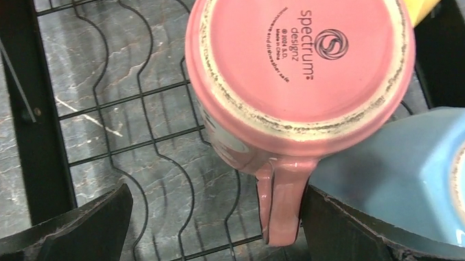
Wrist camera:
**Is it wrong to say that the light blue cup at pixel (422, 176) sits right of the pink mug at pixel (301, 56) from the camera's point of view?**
No.

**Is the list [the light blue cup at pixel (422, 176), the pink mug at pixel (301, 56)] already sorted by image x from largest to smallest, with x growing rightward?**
Yes.

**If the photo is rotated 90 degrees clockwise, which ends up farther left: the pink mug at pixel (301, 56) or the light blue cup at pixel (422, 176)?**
The light blue cup.

